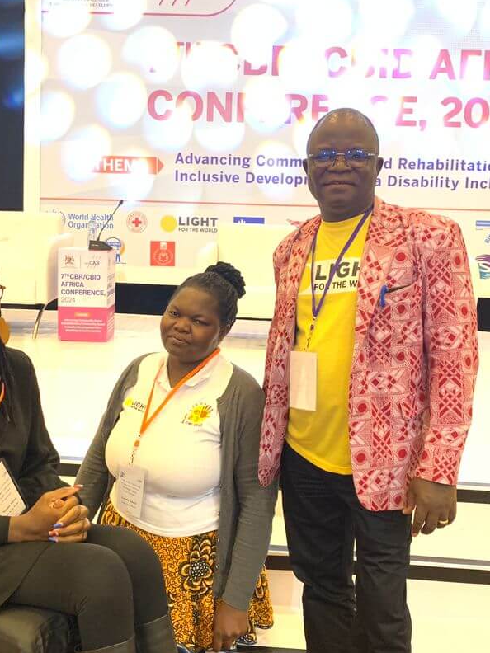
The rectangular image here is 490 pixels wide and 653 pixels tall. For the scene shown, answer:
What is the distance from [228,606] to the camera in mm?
1724

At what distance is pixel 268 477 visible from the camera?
1750 mm

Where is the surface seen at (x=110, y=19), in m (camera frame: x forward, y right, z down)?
(6.14, -1.08, -2.45)

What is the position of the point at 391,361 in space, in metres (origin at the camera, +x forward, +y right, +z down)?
(1.57, 0.30, 0.07)

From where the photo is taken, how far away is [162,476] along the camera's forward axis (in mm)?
1745

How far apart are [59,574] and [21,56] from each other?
594cm

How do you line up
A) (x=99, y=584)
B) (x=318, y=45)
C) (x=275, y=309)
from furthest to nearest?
(x=318, y=45)
(x=275, y=309)
(x=99, y=584)

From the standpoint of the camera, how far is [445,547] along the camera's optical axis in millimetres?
2408

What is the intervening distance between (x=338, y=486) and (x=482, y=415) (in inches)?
88.8

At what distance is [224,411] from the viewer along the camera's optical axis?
177 centimetres

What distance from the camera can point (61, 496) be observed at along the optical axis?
147 centimetres

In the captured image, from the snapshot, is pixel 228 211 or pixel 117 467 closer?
pixel 117 467

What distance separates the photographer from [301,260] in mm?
1721

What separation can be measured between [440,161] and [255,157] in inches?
58.3

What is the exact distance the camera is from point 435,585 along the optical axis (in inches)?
91.1

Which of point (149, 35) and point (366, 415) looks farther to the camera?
point (149, 35)

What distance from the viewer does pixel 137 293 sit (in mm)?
6731

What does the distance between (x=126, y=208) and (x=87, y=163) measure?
1.57 ft

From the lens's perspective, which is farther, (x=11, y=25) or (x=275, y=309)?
(x=11, y=25)

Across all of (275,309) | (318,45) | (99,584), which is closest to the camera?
(99,584)

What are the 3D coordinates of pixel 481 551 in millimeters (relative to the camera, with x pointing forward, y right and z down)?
(2429, 740, 706)

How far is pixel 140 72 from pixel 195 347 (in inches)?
196

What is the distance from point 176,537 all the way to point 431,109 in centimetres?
520
